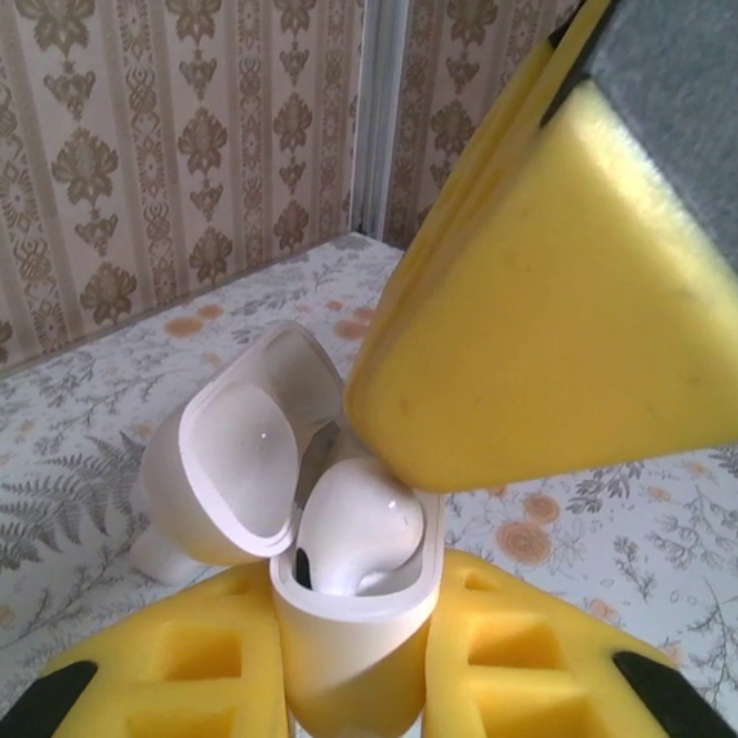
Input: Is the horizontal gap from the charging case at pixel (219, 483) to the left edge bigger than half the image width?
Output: no
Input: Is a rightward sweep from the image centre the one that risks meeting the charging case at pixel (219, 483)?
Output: no
